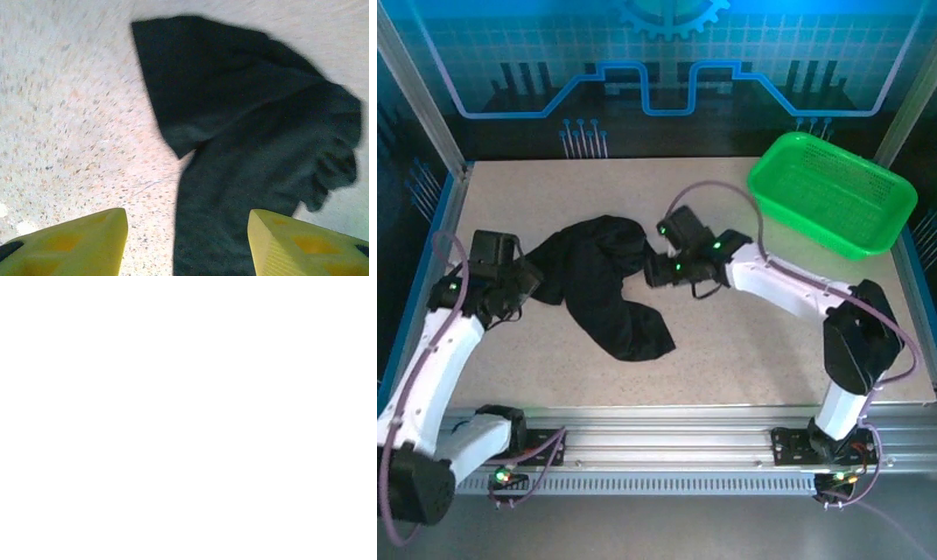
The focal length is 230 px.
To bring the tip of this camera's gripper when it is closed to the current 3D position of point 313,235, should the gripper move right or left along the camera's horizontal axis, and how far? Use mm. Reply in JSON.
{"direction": "right", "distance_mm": 39}

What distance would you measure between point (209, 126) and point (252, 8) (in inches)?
7.25

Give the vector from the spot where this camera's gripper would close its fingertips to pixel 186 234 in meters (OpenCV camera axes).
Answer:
(0.001, 0.083, 0.175)

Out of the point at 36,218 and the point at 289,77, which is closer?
the point at 36,218

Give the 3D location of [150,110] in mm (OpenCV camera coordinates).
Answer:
(-39, -31, 254)

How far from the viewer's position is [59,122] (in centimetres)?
21.9

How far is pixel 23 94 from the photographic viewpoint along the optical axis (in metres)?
0.208

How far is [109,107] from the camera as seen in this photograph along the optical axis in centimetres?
23.7

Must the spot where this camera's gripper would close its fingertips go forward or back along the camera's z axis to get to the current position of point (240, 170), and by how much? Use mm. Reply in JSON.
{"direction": "forward", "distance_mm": 153}

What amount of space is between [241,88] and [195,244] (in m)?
0.192

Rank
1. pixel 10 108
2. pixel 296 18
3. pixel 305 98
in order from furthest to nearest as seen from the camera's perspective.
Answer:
pixel 296 18
pixel 305 98
pixel 10 108

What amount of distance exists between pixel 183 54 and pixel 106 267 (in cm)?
24.1

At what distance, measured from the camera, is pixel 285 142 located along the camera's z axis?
0.766 ft

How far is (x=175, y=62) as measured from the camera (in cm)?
26.2

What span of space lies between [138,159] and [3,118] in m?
0.131

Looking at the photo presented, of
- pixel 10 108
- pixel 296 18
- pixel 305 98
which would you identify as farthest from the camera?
pixel 296 18

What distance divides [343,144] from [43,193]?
0.328 m

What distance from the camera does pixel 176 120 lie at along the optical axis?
258 millimetres

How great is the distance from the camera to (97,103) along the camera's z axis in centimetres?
23.2

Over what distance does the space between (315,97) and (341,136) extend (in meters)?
0.057

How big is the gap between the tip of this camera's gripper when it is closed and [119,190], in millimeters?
169

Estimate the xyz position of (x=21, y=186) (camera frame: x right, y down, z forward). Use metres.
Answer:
(-0.154, 0.046, 0.209)

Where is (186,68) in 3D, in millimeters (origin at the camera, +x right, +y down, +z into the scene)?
(2, -83, 268)

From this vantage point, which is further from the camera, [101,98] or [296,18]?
[296,18]

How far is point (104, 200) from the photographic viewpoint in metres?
0.238

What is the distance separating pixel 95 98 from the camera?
23.1 centimetres

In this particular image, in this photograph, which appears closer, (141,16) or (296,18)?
(141,16)
